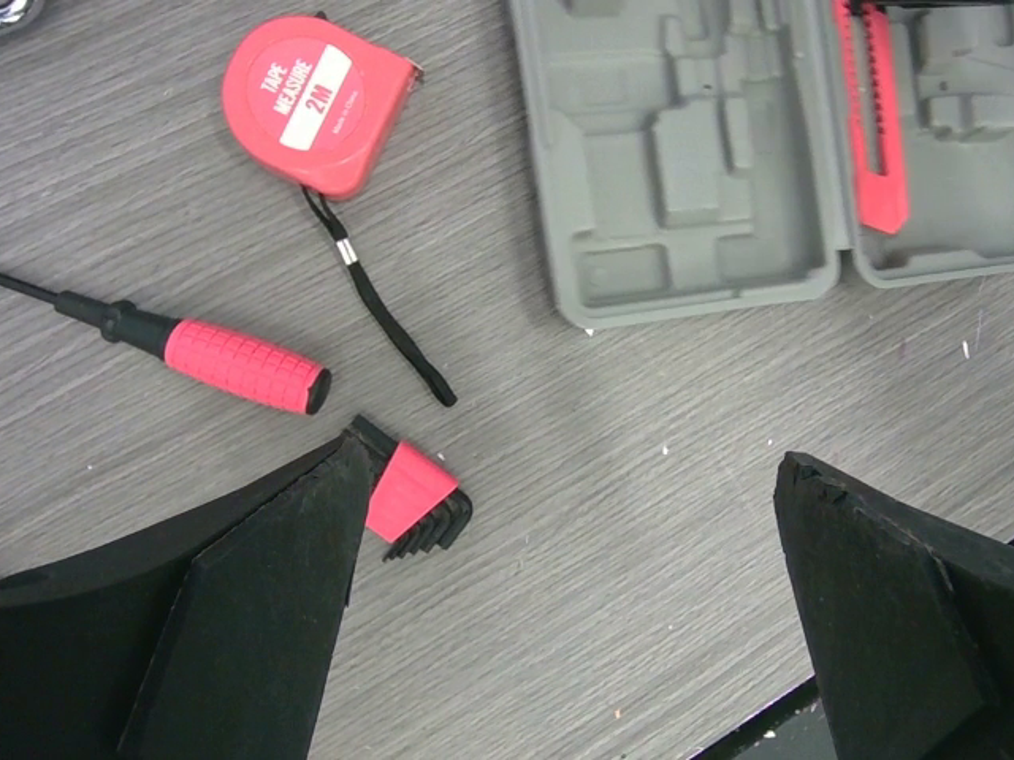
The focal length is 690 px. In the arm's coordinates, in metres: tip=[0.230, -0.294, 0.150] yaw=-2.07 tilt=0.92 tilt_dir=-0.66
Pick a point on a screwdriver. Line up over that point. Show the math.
Screwdriver: at (238, 361)
Where the gripper would land: (505, 435)
Error right in the picture ~ -0.097 m
Error up in the picture ~ 0.028 m
Picture right, in the arm's axes = (cos(yaw), sin(yaw)) = (cos(-2.07), sin(-2.07)) = (-0.479, -0.878)
Picture up, in the arm's axes = (-sin(yaw), cos(yaw)) = (0.878, -0.479)
Move = error right * picture right + error up * picture up = -0.097 * (-0.479, -0.878) + 0.028 * (0.878, -0.479) = (0.071, 0.072) m
Goal = tip + move = (0.230, -0.294) + (0.071, 0.072) = (0.301, -0.222) m
Distance to move = sqrt(0.071**2 + 0.072**2) = 0.101 m
Lined up before moving (within 0.02 m)? 0.101 >= 0.02, so no
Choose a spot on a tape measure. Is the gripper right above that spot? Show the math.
Tape measure: at (317, 98)
Where the gripper would land: (505, 435)
Error right in the picture ~ -0.072 m
Error up in the picture ~ 0.124 m
Picture right, in the arm's axes = (cos(yaw), sin(yaw)) = (cos(-2.07), sin(-2.07)) = (-0.479, -0.878)
Picture up, in the arm's axes = (-sin(yaw), cos(yaw)) = (0.878, -0.479)
Move = error right * picture right + error up * picture up = -0.072 * (-0.479, -0.878) + 0.124 * (0.878, -0.479) = (0.143, 0.004) m
Goal = tip + move = (0.230, -0.294) + (0.143, 0.004) = (0.373, -0.290) m
Distance to move = sqrt(0.143**2 + 0.004**2) = 0.143 m
Lined up (within 0.02 m)? 0.143 >= 0.02, so no
